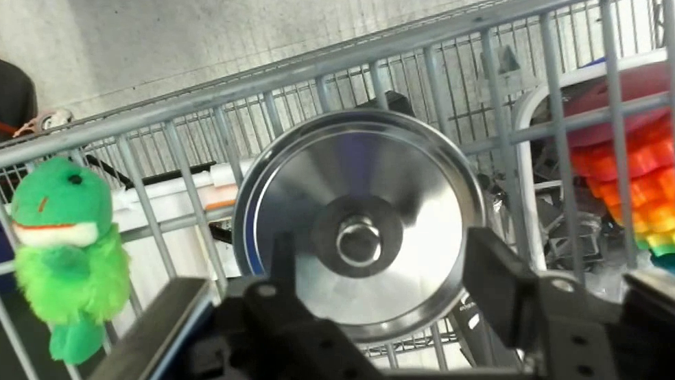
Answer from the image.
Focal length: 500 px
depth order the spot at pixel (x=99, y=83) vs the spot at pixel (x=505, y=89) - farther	the spot at pixel (x=99, y=83)
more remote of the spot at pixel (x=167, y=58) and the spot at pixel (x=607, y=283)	the spot at pixel (x=167, y=58)
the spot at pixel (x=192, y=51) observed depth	871 millimetres
